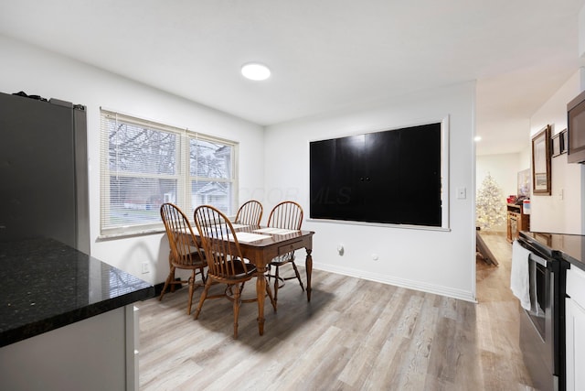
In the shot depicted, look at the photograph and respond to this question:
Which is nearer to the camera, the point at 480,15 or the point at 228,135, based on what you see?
the point at 480,15

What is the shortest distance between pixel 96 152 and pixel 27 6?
3.60 feet

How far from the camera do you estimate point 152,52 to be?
2.08 meters

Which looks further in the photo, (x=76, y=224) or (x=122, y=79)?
(x=122, y=79)

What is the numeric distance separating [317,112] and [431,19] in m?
2.01

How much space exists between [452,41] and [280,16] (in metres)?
1.34

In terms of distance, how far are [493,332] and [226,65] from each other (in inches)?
126

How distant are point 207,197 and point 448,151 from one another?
2.98 m

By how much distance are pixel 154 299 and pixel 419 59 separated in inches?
136

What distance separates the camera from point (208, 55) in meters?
2.11

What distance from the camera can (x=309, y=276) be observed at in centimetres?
254

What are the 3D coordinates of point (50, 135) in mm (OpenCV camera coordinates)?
(-1387, -341, 1422)

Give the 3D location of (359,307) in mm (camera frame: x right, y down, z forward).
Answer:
(664, 1103, 2451)

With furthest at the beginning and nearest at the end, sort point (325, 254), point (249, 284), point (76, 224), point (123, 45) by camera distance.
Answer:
point (325, 254)
point (249, 284)
point (123, 45)
point (76, 224)

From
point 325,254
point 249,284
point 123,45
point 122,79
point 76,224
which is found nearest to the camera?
point 76,224

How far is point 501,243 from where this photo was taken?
5539 mm

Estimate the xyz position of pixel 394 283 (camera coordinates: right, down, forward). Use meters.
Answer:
(1.24, 1.07, 3.02)

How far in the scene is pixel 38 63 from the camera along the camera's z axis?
6.60 feet

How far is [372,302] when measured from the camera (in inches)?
101

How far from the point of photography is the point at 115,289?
68 cm

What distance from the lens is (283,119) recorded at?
3.93 metres

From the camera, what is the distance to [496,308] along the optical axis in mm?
2422

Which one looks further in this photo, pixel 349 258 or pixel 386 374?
pixel 349 258
